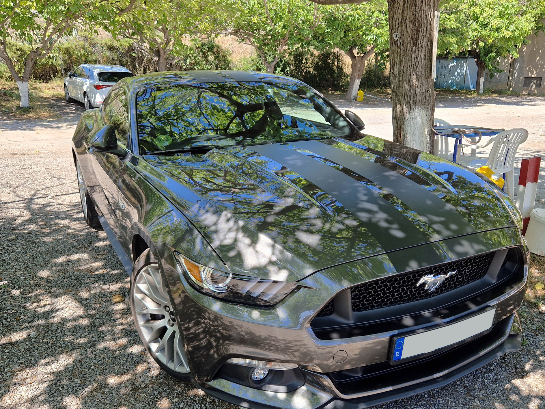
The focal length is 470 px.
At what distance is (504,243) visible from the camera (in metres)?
2.41

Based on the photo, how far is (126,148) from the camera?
11.1 feet

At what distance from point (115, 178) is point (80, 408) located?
1553mm

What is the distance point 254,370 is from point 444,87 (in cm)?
3029

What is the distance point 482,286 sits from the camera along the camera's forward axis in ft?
7.96

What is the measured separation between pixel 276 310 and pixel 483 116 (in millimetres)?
16696

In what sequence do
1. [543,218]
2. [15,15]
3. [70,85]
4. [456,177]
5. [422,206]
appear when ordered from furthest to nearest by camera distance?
[70,85] → [15,15] → [543,218] → [456,177] → [422,206]

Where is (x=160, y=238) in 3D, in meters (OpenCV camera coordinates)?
(-0.59, 0.18, 2.52)

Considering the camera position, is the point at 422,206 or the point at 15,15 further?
the point at 15,15

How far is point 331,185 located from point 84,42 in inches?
884

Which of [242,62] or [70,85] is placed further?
[242,62]

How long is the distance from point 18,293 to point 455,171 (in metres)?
3.43

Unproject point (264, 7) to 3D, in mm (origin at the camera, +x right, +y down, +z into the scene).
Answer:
(-262, -7542, 18595)

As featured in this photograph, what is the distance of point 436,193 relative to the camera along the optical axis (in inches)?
106

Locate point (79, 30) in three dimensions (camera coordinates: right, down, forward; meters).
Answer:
(-7.60, -6.84, 19.47)

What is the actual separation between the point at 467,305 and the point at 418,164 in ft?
4.01

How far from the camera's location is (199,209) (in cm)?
248

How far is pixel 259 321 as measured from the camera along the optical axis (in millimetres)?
2034

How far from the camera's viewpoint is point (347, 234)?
2.25 meters

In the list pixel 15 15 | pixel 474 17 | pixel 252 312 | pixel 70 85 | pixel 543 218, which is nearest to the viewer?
pixel 252 312

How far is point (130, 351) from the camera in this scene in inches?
120

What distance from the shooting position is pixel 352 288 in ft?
6.80

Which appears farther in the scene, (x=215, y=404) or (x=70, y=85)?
(x=70, y=85)
